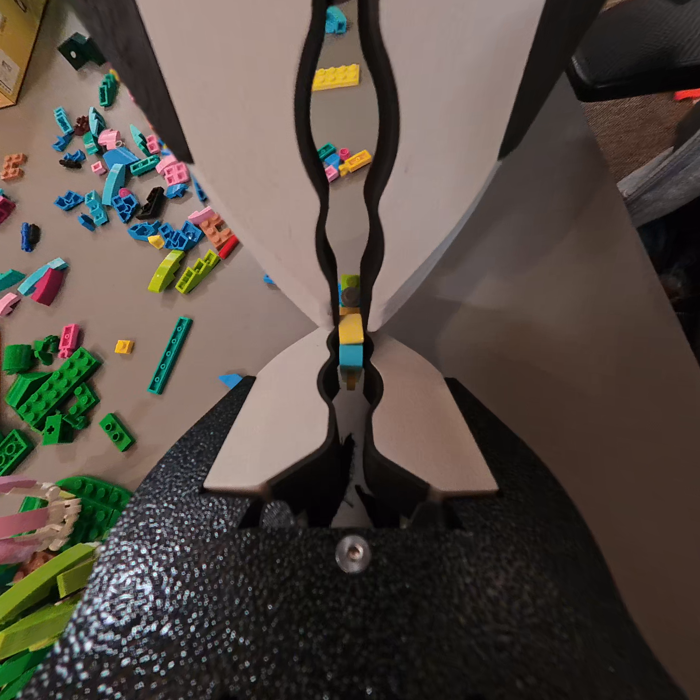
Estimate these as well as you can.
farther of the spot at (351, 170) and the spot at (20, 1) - the spot at (20, 1)
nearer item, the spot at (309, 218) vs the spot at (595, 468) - the spot at (309, 218)
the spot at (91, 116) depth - 24.0 centimeters
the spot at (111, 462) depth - 16.4 centimeters
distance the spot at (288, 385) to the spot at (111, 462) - 14.5 centimeters
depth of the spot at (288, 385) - 9.1 centimeters
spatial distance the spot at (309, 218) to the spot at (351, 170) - 15.4 centimeters
